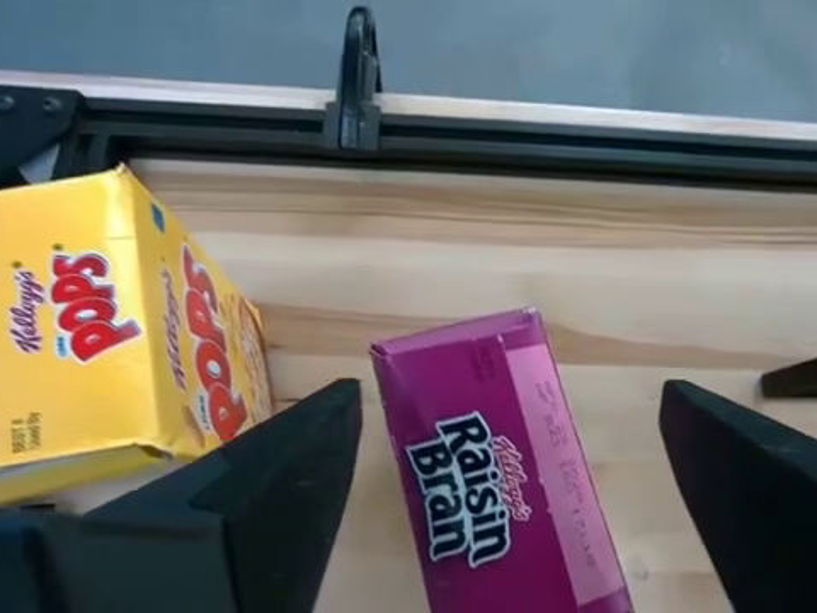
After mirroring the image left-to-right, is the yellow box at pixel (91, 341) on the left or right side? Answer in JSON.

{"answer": "right"}

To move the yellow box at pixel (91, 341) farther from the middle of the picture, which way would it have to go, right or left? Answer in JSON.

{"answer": "left"}

